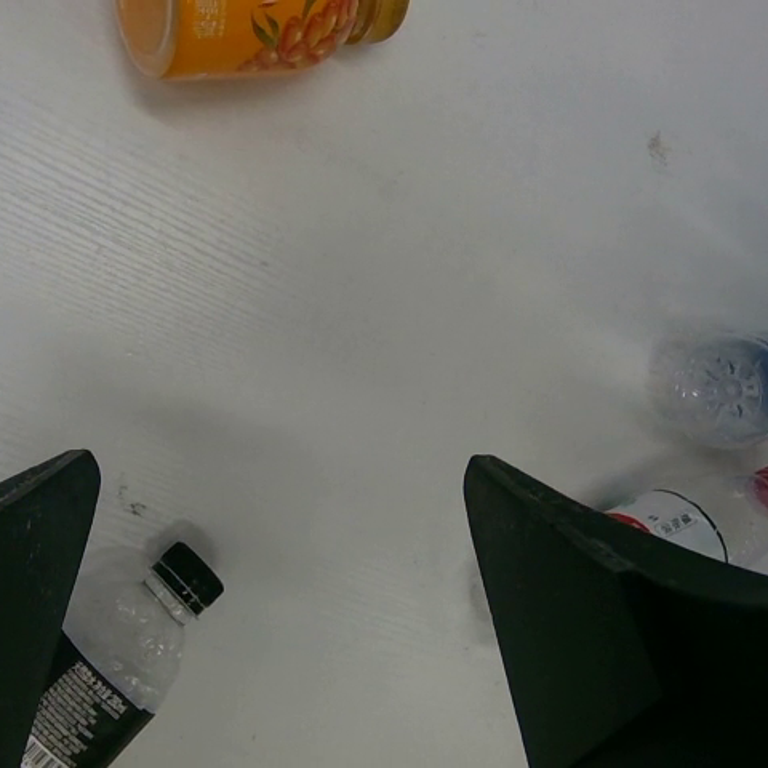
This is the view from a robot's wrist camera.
Tearing strips off a print of this image starting at its top, which of the orange bottle @ [176, 39] or the black cap @ [191, 580] is torn away first?
Answer: the orange bottle
If I crop the image to keep only what lies right of the gripper, will the black cap @ [191, 580] still be in the crop?
Answer: no
